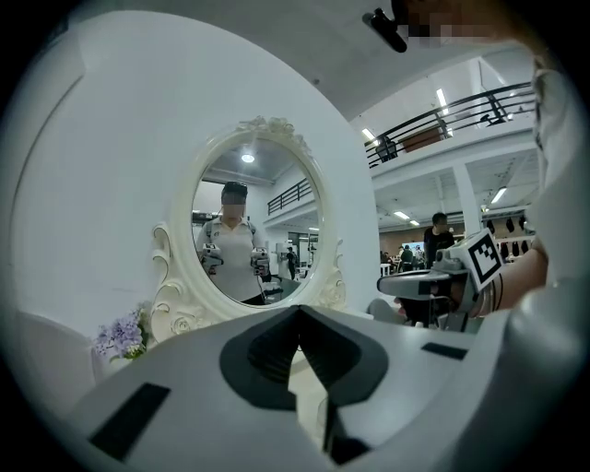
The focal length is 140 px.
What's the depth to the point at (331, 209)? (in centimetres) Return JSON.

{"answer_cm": 55.9}

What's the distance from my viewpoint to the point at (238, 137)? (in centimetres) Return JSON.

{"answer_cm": 34.6}

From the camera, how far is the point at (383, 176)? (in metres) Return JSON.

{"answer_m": 2.519}

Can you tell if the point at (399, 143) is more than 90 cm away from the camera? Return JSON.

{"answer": true}

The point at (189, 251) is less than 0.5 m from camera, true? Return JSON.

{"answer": true}

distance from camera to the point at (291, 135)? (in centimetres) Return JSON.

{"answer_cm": 45.3}

